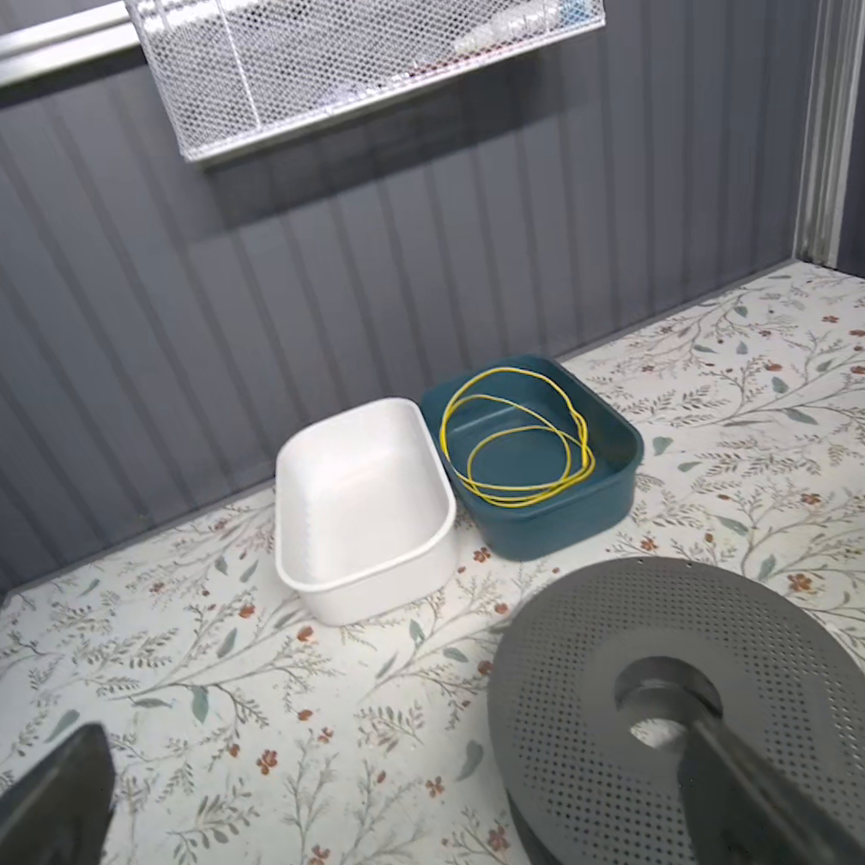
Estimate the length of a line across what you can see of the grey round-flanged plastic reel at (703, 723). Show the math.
Real span: about 19.9 cm
Opposite edges: (513, 811), (849, 656)
Apparent span = sqrt((849 - 513)^2 + (811 - 656)^2) = 370 px
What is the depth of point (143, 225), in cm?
59.3
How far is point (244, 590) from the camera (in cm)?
57.3
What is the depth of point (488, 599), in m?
0.49
